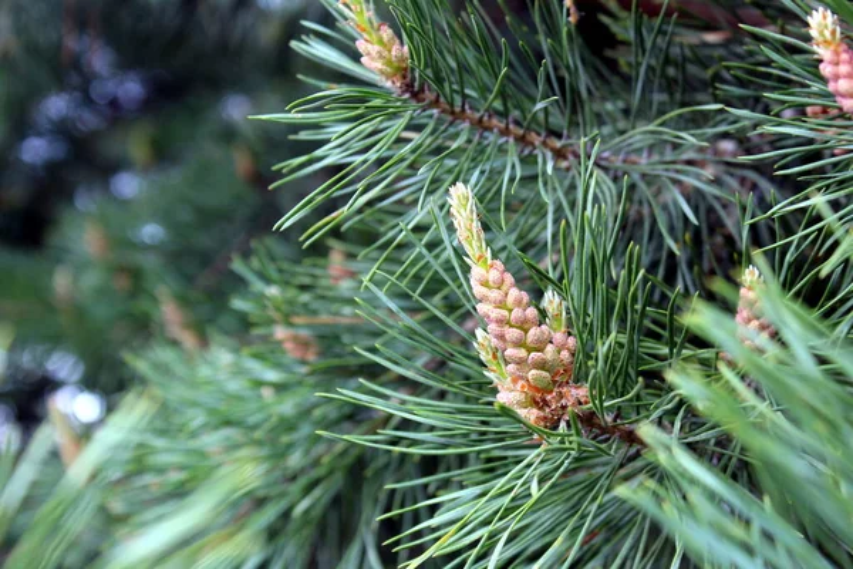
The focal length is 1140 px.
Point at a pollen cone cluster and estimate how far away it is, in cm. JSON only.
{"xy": [518, 329], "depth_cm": 25.1}
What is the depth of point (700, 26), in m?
0.365
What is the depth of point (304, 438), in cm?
35.5
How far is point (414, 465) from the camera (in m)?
0.352
